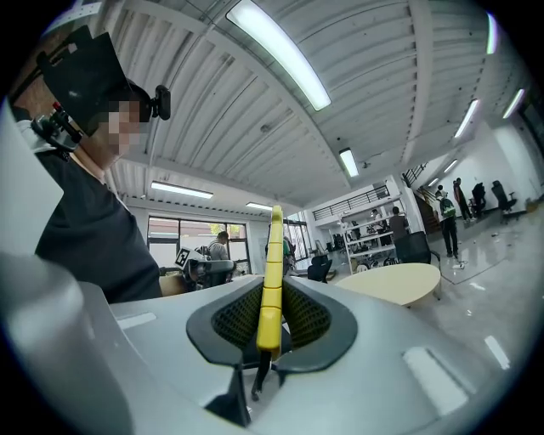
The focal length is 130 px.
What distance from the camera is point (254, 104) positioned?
4.110ft

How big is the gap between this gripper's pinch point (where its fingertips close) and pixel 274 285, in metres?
0.01

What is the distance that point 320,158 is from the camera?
2522 millimetres

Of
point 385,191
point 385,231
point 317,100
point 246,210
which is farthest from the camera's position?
point 385,191

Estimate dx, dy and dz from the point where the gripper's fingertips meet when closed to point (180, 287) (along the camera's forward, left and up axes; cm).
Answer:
(18.0, 25.5, -15.1)

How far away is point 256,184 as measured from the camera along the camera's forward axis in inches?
124.77

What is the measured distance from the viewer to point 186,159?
6.044ft

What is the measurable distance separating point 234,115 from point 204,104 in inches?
15.22

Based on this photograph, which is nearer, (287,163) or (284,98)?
(284,98)

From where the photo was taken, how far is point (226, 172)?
7.998ft

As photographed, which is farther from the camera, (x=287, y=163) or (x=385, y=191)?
(x=385, y=191)

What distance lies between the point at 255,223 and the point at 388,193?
370.12 inches

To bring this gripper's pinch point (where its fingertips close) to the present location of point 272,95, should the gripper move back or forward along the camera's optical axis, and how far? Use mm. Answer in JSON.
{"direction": "forward", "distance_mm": 1071}

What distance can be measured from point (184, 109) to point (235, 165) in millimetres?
1304

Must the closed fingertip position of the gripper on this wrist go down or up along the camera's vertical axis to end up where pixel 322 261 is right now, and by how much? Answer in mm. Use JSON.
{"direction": "down", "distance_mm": 710}

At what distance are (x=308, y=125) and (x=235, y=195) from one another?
8.714ft

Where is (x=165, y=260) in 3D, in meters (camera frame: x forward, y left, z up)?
(2.927, 3.110, -1.300)

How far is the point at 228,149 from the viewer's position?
1888 millimetres

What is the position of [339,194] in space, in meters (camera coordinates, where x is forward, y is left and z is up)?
(4.239, -2.336, 0.749)

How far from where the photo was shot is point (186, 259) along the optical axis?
0.31m

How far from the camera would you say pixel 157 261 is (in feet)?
9.05

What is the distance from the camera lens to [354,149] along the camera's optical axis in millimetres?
2292

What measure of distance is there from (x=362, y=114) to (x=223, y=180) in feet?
9.27

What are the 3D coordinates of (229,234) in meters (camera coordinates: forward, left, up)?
(4.750, 1.681, -0.758)

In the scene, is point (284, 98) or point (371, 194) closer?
point (284, 98)

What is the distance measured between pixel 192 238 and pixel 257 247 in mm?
2531

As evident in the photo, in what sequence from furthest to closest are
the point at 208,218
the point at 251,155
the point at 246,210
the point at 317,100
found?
the point at 246,210 > the point at 208,218 > the point at 251,155 > the point at 317,100
